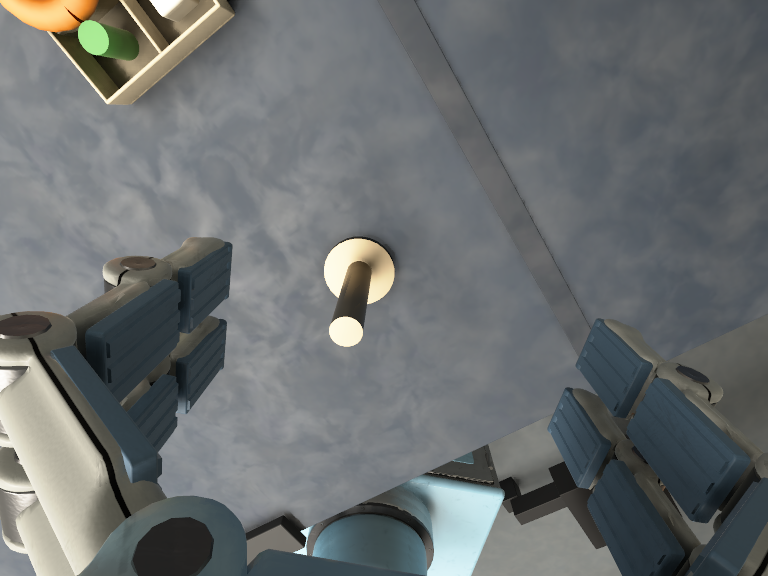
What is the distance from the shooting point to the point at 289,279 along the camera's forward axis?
0.423 metres

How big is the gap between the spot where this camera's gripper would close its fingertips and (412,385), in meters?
0.333

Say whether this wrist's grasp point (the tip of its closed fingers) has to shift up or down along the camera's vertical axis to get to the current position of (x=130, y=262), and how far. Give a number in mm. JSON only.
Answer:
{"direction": "up", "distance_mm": 25}

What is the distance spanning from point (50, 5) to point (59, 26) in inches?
0.49

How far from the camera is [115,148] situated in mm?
379

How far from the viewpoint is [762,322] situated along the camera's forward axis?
1216 millimetres

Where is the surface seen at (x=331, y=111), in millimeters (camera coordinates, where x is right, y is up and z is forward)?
(-45, 150, 363)

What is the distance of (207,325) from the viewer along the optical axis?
5.43 inches

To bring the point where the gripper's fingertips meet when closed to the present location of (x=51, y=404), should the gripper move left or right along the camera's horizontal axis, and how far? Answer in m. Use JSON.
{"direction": "left", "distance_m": 0.056}

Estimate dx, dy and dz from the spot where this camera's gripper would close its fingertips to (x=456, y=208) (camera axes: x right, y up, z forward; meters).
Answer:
(0.060, 0.092, 0.244)

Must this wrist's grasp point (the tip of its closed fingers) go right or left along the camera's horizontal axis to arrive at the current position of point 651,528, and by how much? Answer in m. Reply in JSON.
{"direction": "right", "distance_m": 0.058}

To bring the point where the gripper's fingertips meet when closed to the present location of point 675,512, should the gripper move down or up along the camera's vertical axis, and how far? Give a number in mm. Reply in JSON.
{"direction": "down", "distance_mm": 38}

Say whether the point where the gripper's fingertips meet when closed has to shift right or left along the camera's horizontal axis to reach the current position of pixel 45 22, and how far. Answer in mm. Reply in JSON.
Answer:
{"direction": "left", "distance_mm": 244}

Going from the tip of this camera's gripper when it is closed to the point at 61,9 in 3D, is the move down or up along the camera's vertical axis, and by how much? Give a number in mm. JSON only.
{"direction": "up", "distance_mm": 212}

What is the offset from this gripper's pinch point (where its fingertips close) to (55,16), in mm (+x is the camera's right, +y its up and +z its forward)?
(-236, 208, 150)

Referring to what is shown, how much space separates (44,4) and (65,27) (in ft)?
0.052

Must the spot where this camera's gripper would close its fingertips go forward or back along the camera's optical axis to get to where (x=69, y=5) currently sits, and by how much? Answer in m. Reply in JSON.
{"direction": "forward", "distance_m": 0.148}

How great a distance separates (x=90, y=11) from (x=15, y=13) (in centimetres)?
4.8

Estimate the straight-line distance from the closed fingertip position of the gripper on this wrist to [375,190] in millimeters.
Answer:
263

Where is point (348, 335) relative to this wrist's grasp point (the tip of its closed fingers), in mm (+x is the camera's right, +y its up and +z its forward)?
(-31, -15, 155)
